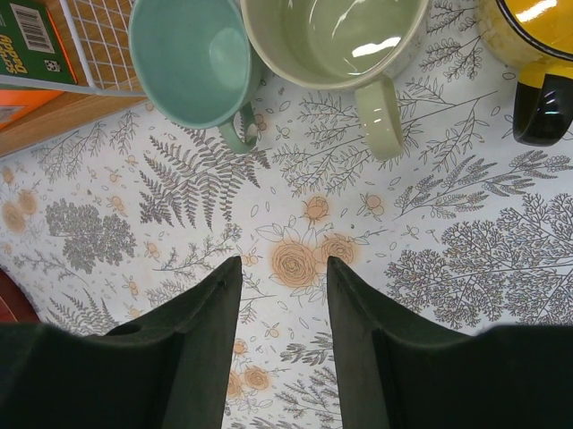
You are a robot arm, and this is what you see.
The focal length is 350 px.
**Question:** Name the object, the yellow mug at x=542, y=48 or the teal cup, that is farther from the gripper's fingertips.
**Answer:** The teal cup

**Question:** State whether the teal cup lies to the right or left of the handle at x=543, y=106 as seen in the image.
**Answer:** Left

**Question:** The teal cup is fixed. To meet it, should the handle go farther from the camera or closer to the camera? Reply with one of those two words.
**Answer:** Farther

